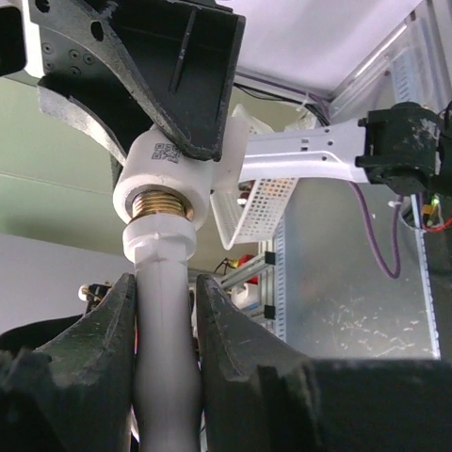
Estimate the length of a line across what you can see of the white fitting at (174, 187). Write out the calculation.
Actual size ≈ 3.5 cm
Edge pixels: (123, 168), (208, 200)
Apparent size = √((208 - 123)² + (200 - 168)²) = 91 px
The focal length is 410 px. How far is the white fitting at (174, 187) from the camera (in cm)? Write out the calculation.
Depth = focal length × actual size / apparent size = 410 × 3.5 / 91 = 15.8 cm
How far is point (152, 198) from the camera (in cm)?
14.9
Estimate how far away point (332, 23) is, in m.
0.67
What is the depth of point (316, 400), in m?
0.03
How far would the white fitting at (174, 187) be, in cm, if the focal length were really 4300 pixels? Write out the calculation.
Depth = focal length × actual size / apparent size = 4300 × 3.5 / 91 = 165.4 cm
